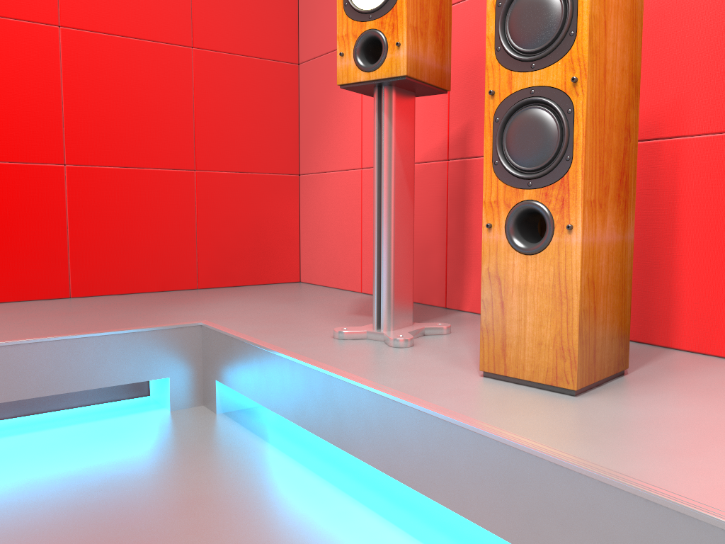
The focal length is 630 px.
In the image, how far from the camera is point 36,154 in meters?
2.28

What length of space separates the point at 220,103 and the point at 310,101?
1.30 ft

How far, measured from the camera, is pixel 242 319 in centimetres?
191

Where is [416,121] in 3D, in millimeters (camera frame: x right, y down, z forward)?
(192, -532, 2220)

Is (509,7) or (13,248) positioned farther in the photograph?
(13,248)

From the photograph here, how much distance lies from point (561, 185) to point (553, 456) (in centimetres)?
49

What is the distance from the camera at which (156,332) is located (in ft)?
5.84

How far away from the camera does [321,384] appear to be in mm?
1312

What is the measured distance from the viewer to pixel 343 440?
1254 mm

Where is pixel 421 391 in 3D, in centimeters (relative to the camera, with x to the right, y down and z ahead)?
(11, 22, 114)

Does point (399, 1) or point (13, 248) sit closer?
point (399, 1)

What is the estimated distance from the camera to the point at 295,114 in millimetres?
2877

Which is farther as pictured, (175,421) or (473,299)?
(473,299)

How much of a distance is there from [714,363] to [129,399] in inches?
63.0

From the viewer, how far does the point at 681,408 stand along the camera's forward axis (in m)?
1.05

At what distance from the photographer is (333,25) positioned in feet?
8.60

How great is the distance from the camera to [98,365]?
1694 millimetres

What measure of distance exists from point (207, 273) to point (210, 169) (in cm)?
44

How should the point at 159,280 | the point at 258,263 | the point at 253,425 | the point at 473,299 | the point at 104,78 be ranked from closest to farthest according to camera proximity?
the point at 253,425
the point at 473,299
the point at 104,78
the point at 159,280
the point at 258,263

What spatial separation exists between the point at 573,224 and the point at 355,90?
75 centimetres

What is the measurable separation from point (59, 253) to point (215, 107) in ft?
2.85

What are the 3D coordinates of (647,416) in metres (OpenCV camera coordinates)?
(0.46, 0.23, 1.00)

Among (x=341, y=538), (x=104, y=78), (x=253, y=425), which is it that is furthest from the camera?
(x=104, y=78)
